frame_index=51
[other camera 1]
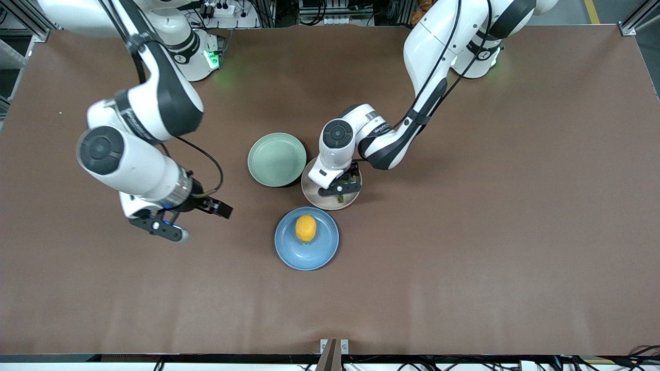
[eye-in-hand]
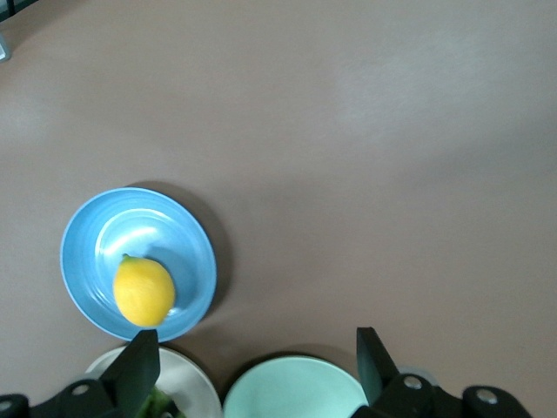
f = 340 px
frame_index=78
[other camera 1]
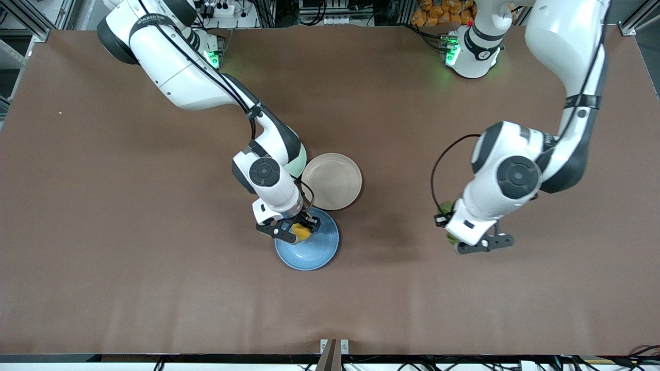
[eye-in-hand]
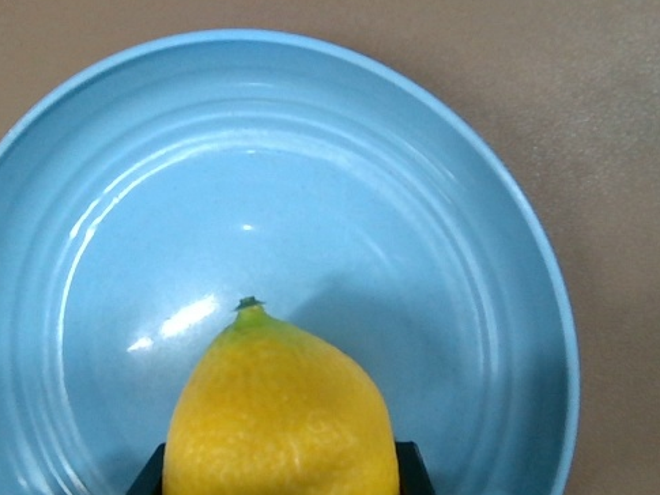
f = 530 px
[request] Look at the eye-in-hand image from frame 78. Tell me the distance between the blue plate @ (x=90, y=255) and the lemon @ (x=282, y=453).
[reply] It comes to 4.2 in.
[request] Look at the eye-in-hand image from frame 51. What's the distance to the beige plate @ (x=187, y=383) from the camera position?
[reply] The depth is 17.6 in.
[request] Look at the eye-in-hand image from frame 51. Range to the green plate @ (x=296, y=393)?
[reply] About 17.4 in from the camera.
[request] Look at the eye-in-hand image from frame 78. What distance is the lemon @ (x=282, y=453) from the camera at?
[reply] It's about 4.4 in away.
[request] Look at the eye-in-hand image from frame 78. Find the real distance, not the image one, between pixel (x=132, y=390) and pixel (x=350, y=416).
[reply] 3.8 in
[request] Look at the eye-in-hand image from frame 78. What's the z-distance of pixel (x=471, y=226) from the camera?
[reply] Pixel (x=471, y=226) sits about 5.8 in away.
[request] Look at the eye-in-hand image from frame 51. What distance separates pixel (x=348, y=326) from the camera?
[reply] The camera is 16.8 in from pixel (x=348, y=326).
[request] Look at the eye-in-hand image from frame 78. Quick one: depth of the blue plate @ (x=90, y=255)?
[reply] The camera is 7.0 in from the blue plate @ (x=90, y=255).
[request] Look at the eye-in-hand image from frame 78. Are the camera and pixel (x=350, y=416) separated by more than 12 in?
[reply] nope
